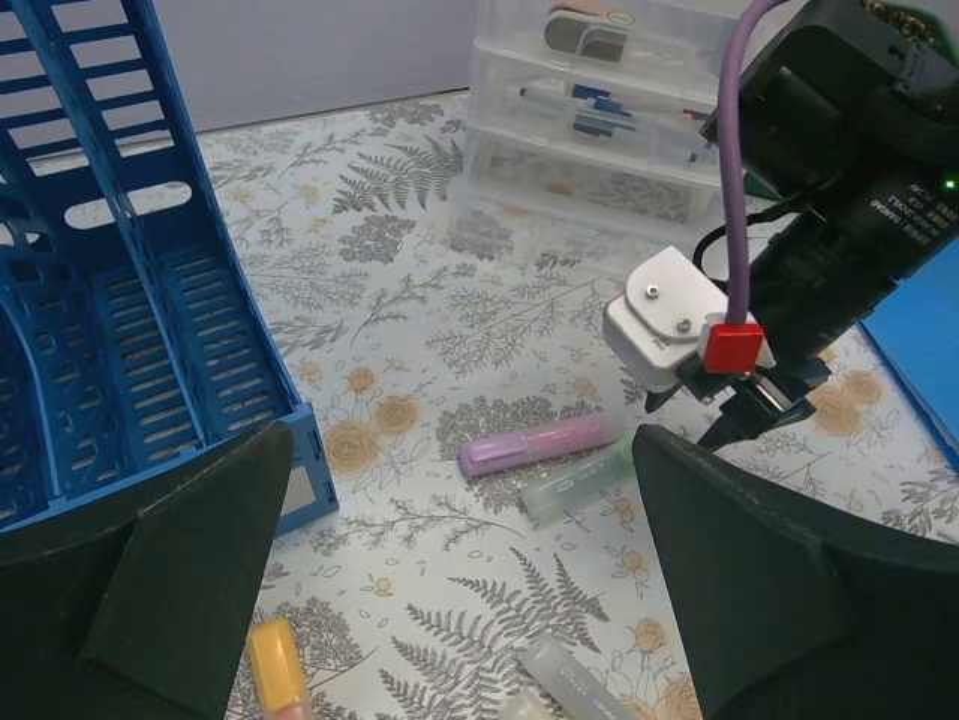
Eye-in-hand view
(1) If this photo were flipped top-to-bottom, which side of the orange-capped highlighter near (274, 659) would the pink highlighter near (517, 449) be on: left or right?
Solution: Right.
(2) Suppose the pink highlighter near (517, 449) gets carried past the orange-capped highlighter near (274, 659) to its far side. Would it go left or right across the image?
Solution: Left.
